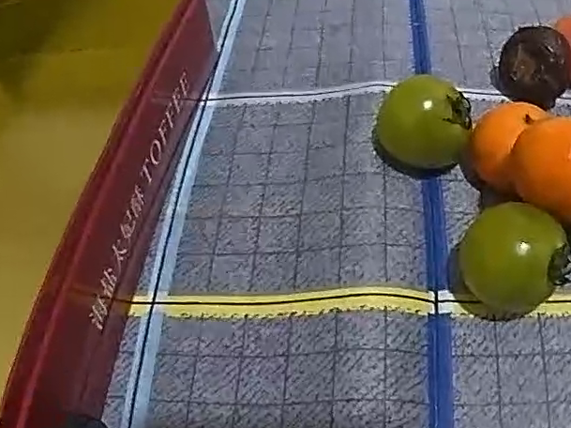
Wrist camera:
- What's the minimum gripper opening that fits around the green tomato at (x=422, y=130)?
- 3.5 cm
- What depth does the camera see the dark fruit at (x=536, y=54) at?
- 23.3 cm
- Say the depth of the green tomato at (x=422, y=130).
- 20.9 cm
